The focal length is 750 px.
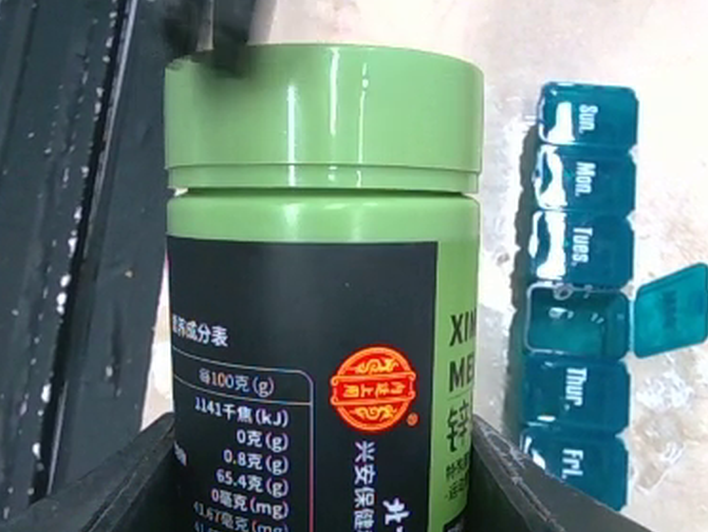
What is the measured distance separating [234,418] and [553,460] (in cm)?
19.5

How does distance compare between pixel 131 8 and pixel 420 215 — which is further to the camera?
pixel 131 8

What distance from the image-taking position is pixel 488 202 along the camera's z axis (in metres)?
0.328

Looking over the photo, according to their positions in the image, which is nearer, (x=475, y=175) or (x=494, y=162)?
(x=475, y=175)

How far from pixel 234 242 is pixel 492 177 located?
0.812 feet

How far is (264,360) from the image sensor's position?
99 millimetres

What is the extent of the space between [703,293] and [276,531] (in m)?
0.198

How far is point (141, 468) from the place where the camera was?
107 mm

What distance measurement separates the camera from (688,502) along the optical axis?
28.3 centimetres

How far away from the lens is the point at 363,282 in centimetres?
9.8

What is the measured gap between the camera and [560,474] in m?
0.266

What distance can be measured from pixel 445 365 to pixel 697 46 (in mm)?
301

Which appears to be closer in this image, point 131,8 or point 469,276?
point 469,276

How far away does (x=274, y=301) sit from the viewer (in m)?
0.098

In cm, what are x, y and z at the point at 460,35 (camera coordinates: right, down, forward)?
(4.8, -10.5, 35.5)

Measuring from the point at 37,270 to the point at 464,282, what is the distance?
26.5cm

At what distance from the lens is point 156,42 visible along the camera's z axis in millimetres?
365

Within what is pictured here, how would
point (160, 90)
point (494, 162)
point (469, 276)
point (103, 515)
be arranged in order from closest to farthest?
point (103, 515), point (469, 276), point (494, 162), point (160, 90)

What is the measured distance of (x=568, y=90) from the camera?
31.6 centimetres

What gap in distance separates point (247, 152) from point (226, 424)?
3.7 cm

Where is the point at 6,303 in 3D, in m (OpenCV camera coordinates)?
(-0.151, 0.016, 0.319)

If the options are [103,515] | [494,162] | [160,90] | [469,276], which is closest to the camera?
[103,515]

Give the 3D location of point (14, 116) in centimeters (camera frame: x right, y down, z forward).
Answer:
(-15.7, -6.9, 34.7)
